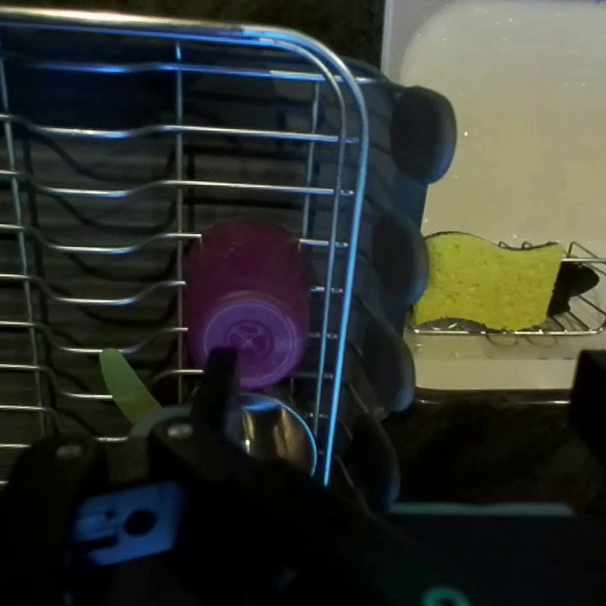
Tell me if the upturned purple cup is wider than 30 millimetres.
yes
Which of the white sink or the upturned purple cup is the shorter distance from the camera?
the upturned purple cup
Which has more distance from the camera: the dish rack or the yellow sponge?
the yellow sponge
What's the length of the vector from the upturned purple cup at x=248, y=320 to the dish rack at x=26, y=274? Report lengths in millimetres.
about 164 millimetres
